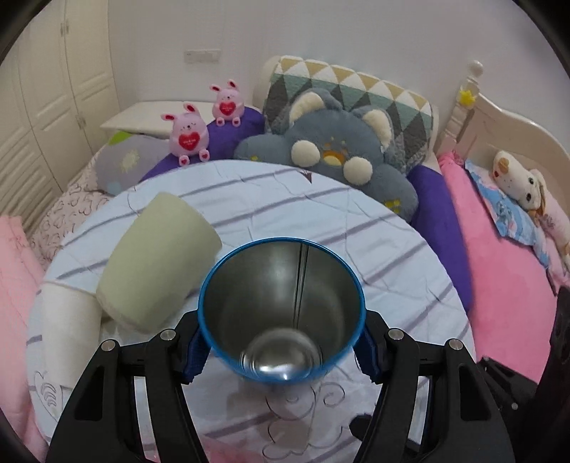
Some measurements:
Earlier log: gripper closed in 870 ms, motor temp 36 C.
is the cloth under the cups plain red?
No, it's white with a thin black pattern.

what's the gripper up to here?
It looks to be picking up or placing a blue-rimmed cup near the other cups.

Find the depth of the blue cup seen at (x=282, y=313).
13 cm.

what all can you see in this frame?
Three cups on a white patterned surface, a black gripper, and plush toys and pillows on a bed behind.

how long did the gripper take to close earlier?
870 ms

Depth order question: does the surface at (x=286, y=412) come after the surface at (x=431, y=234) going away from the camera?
No.

